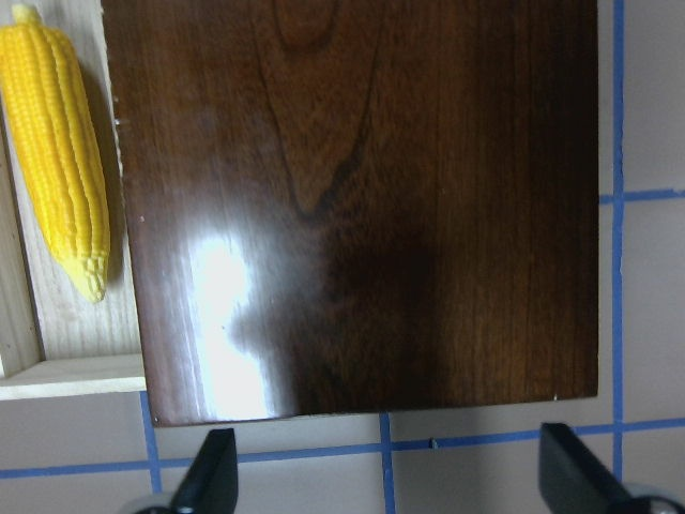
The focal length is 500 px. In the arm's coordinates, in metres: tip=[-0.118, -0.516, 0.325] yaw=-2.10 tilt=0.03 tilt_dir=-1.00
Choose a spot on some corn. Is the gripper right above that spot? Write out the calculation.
Corn: pixel (41, 82)
Where the gripper would land: (366, 341)
Error right in the picture ≈ -0.224 m
Error up in the picture ≈ 0.169 m
Picture right, in the arm's axes = (cos(yaw), sin(yaw)) = (cos(-2.10), sin(-2.10)) = (-0.505, -0.863)
Picture up, in the arm's axes = (-sin(yaw), cos(yaw)) = (0.863, -0.505)
Move = error right × picture right + error up × picture up = -0.224 × (-0.505, -0.863) + 0.169 × (0.863, -0.505) = (0.259, 0.108) m
Target = tip + move = (-0.118, -0.516) + (0.259, 0.108) = (0.141, -0.408) m
Distance to move = √(0.259² + 0.108²) = 0.281 m
Lined up (within 0.02 m)? 0.281 ≥ 0.02, so no
